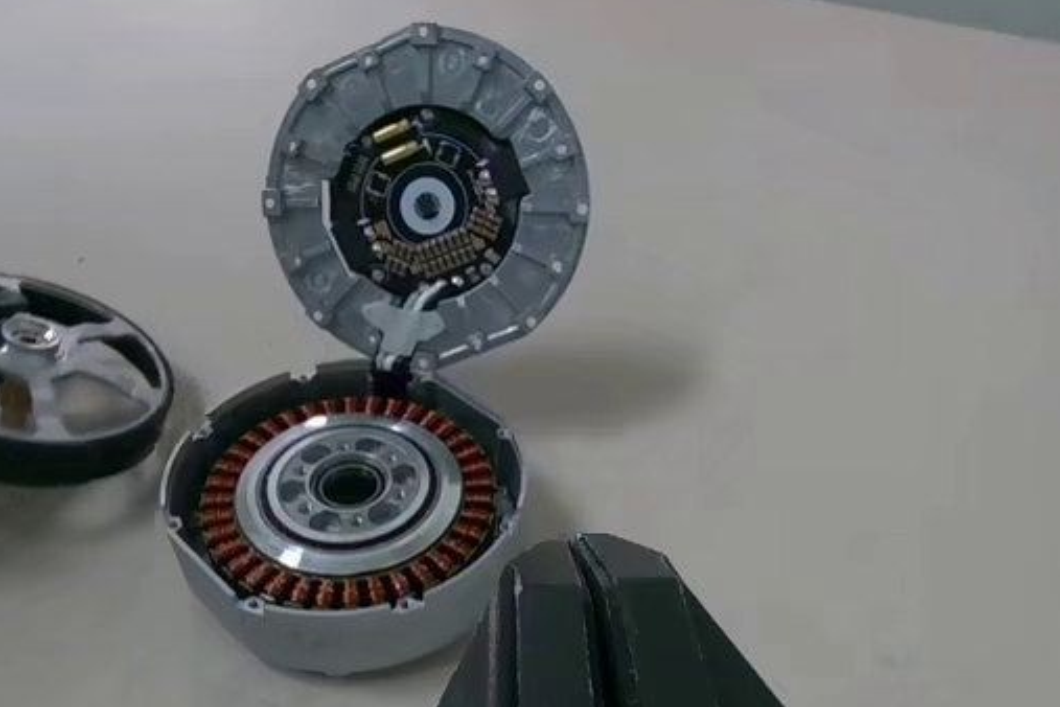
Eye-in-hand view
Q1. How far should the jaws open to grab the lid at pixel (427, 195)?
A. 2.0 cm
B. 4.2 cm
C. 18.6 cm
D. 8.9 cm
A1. D. 8.9 cm

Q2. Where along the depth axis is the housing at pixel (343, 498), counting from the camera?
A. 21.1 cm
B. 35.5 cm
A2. A. 21.1 cm

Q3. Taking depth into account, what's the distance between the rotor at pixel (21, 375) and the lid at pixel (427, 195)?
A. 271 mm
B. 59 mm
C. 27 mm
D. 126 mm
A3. D. 126 mm

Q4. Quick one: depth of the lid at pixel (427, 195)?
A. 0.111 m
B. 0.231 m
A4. B. 0.231 m

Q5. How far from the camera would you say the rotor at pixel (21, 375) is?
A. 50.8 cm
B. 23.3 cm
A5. B. 23.3 cm

